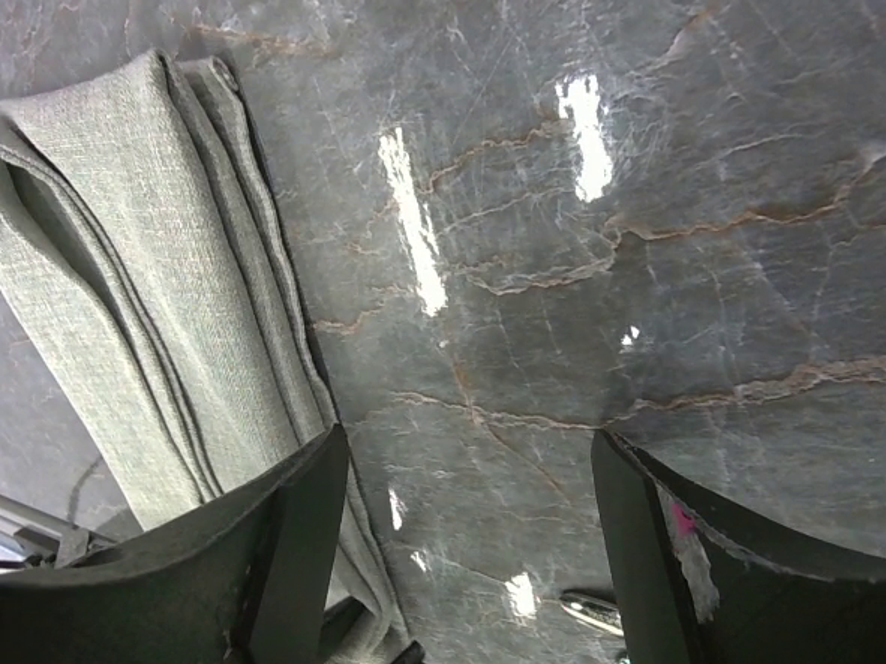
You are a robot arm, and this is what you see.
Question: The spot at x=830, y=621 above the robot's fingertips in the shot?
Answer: No.

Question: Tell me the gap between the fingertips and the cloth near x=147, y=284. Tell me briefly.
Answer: 142 mm away.

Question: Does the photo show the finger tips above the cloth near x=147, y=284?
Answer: No.

